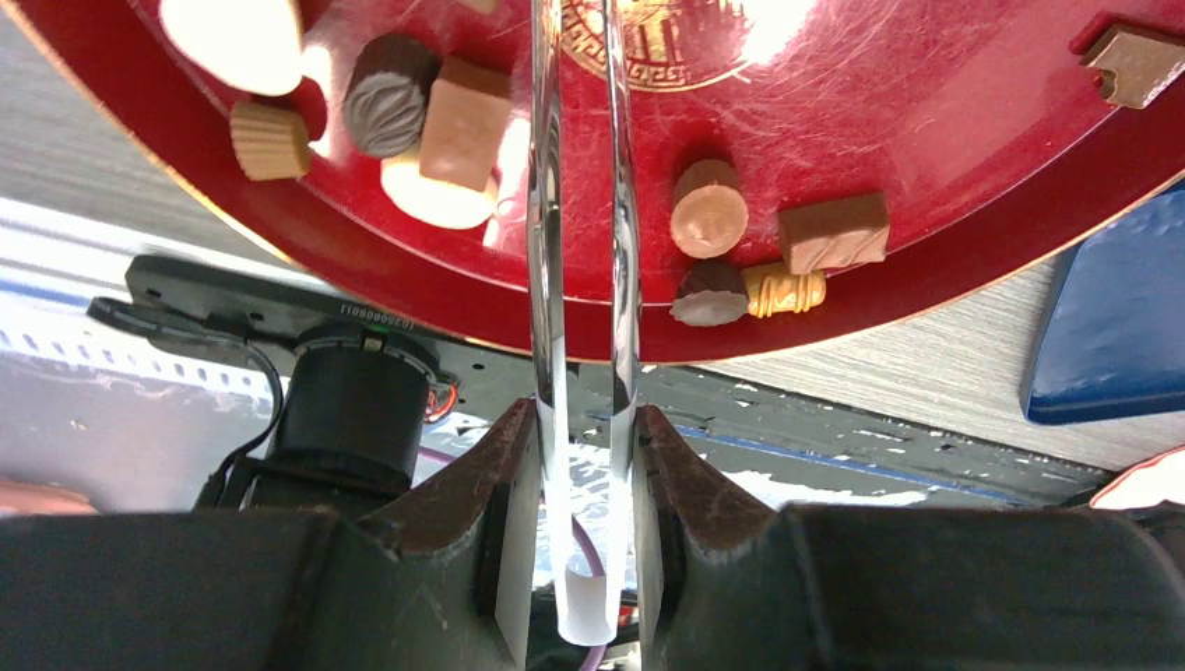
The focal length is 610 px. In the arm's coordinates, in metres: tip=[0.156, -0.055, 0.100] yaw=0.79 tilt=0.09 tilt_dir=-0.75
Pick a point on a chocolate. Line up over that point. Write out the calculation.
Chocolate: pixel (384, 105)
Where the gripper would land: (584, 169)
Error right in the image: about -0.054 m
Error up in the image: about 0.034 m
Image right, in the arm's axes = (cos(yaw), sin(yaw)) = (cos(0.79), sin(0.79)) = (0.704, 0.710)
Image up, in the arm's axes = (-sin(yaw), cos(yaw)) = (-0.710, 0.704)
Move = error right * image right + error up * image up = -0.054 * (0.704, 0.710) + 0.034 * (-0.710, 0.704) = (-0.062, -0.014) m
New position = tip + move = (0.156, -0.055) + (-0.062, -0.014) = (0.094, -0.069) m
Distance to move = sqrt((-0.062)^2 + (-0.014)^2) = 0.064 m
Lined up before the move (within 0.02 m)? 0.064 >= 0.02, so no
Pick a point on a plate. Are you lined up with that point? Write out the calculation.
Plate: pixel (911, 98)
Where the gripper would land: (584, 169)
Error right in the image: about 0.096 m
Error up in the image: about 0.029 m
Image right, in the arm's axes = (cos(yaw), sin(yaw)) = (cos(0.79), sin(0.79)) = (0.704, 0.710)
Image up, in the arm's axes = (-sin(yaw), cos(yaw)) = (-0.710, 0.704)
Move = error right * image right + error up * image up = 0.096 * (0.704, 0.710) + 0.029 * (-0.710, 0.704) = (0.047, 0.089) m
New position = tip + move = (0.156, -0.055) + (0.047, 0.089) = (0.203, 0.034) m
Distance to move = sqrt(0.047^2 + 0.089^2) = 0.101 m
Lined up (within 0.02 m)? 0.101 >= 0.02, so no
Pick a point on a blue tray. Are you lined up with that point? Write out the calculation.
Blue tray: pixel (1108, 352)
Where the gripper would land: (584, 169)
Error right in the image: about 0.251 m
Error up in the image: about -0.106 m
Image right, in the arm's axes = (cos(yaw), sin(yaw)) = (cos(0.79), sin(0.79)) = (0.704, 0.710)
Image up, in the arm's axes = (-sin(yaw), cos(yaw)) = (-0.710, 0.704)
Move = error right * image right + error up * image up = 0.251 * (0.704, 0.710) + (-0.106) * (-0.710, 0.704) = (0.252, 0.104) m
New position = tip + move = (0.156, -0.055) + (0.252, 0.104) = (0.408, 0.049) m
Distance to move = sqrt(0.252^2 + 0.104^2) = 0.273 m
Lined up (within 0.02 m)? 0.273 >= 0.02, so no
